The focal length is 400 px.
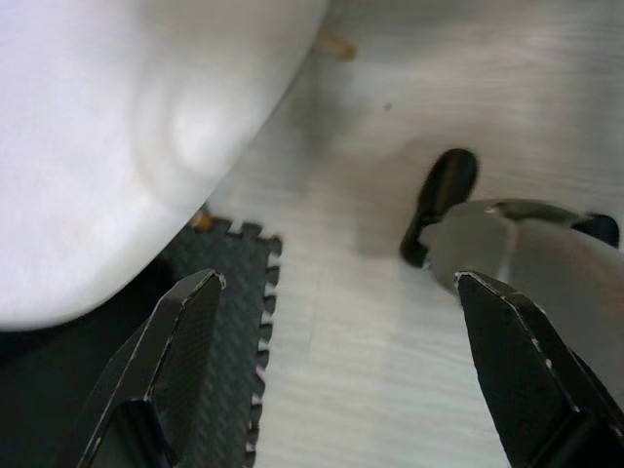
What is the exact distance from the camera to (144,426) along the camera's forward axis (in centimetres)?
6.9

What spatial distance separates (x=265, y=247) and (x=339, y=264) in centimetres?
12.4

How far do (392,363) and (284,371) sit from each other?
185 mm

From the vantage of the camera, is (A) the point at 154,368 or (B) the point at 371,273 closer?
(A) the point at 154,368

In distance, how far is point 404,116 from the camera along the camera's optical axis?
59.8 cm

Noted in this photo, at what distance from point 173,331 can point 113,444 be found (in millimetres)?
20

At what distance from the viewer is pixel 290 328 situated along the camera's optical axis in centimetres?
67.3

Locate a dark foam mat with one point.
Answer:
[240,312]

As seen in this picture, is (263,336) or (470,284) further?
(263,336)

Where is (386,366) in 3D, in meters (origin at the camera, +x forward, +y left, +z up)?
(0.658, -0.118, -0.221)

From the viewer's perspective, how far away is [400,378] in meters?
0.656

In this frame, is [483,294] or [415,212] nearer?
[483,294]

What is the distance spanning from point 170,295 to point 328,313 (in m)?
0.588

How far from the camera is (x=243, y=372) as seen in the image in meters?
0.681

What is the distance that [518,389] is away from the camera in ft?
0.264

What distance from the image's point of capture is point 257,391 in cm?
68.4

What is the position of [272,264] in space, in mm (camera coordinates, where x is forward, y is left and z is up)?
(658, 71, -53)

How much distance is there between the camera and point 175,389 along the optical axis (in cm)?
7.5
